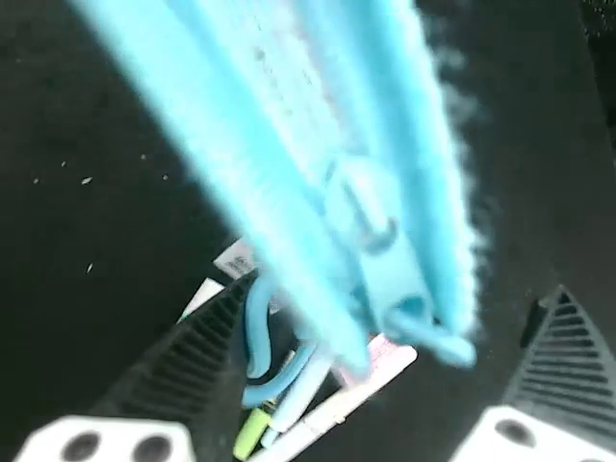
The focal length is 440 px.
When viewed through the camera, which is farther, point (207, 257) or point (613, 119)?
point (613, 119)

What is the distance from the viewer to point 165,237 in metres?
0.221

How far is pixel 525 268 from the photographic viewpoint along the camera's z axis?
32.3 centimetres

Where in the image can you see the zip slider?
(385, 261)

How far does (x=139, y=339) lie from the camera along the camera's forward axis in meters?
0.213

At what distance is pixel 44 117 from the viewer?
0.203 metres

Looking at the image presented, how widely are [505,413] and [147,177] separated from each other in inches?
7.49

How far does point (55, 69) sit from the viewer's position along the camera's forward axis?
206mm

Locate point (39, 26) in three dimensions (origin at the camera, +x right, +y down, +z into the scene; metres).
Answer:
(-0.123, -0.093, 0.205)

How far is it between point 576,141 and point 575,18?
0.105 m

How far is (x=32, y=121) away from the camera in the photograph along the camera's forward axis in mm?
201

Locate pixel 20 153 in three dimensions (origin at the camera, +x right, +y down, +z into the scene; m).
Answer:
(-0.127, -0.032, 0.198)

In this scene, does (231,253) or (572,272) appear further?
(572,272)

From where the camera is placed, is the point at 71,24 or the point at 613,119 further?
the point at 613,119

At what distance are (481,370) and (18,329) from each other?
27.5cm

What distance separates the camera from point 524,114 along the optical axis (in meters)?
0.332

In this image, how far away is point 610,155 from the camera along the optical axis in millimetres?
372

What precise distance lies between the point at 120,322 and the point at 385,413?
164 mm
